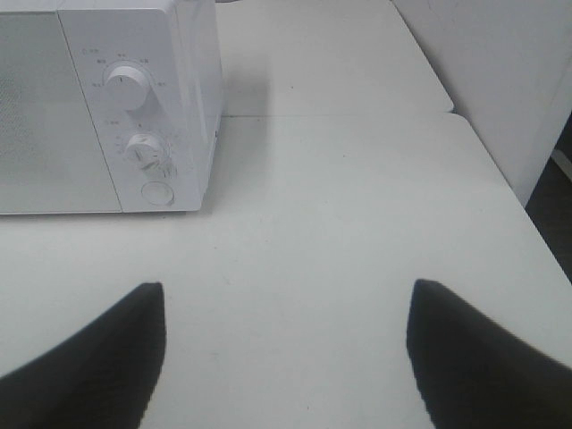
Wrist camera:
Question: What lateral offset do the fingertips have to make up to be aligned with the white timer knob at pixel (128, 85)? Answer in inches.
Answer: left: 5.3 inches

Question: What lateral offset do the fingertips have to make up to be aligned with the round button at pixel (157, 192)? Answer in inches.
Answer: left: 5.5 inches

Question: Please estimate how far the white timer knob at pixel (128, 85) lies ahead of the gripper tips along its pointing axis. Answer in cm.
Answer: about 31.7 centimeters

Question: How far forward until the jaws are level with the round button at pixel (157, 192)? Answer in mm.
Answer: about 383 millimeters

